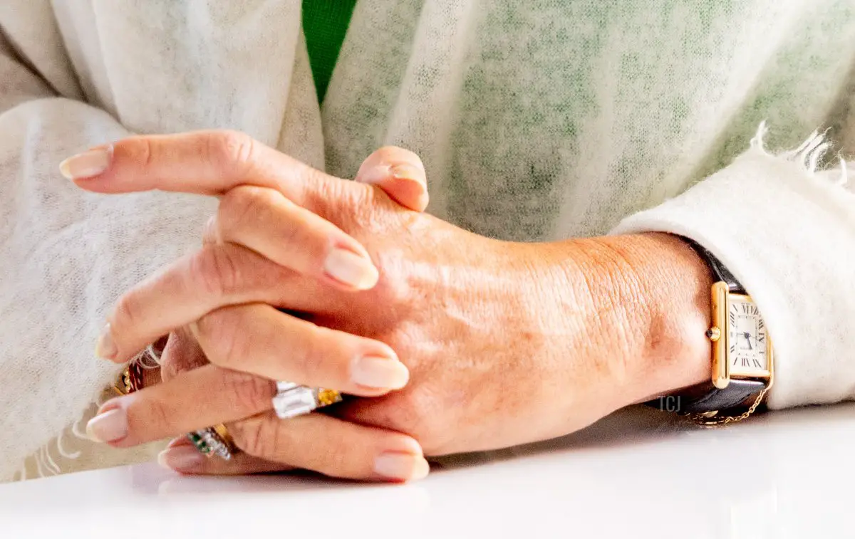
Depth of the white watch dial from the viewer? 33.4 centimeters
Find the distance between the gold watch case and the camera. 33.3 centimeters
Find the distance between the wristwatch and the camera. 33.2 centimeters
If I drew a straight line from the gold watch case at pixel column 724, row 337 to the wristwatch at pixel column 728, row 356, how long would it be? 0.6 centimeters
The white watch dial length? 2.3 centimeters
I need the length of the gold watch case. 2.9 centimeters
